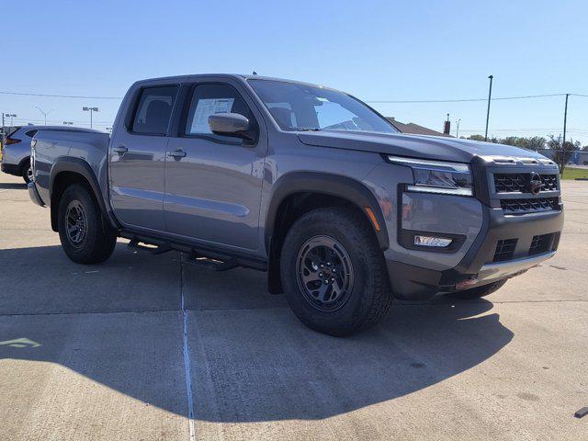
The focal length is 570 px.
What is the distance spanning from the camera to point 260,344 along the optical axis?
401 centimetres

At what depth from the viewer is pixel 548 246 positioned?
430cm

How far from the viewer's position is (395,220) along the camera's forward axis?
3.65 m

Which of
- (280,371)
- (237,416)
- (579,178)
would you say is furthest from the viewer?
(579,178)

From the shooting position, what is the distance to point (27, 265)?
6312mm

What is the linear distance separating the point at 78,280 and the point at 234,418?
3340 mm

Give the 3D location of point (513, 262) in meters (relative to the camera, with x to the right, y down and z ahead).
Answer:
(1.49, 0.28, 3.86)

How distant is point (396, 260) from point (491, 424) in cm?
114

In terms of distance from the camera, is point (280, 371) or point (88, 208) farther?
point (88, 208)

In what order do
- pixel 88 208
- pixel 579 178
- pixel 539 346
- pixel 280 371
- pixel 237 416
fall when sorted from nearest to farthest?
pixel 237 416, pixel 280 371, pixel 539 346, pixel 88 208, pixel 579 178

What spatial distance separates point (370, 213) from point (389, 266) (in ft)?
1.22

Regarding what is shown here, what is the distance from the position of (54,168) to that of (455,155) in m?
4.69

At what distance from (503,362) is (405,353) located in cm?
65

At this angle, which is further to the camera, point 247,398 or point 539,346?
point 539,346

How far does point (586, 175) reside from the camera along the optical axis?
2036 inches

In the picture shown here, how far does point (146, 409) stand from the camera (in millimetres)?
2990

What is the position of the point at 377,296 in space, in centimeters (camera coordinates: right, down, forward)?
(56, 51, 384)

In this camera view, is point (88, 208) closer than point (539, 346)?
No

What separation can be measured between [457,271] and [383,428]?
1188 mm

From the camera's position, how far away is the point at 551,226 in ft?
13.8

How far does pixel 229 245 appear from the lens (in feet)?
15.7

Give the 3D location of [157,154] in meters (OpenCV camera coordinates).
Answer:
(-1.27, -0.61, 5.27)

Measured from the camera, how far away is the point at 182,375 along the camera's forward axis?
3428mm
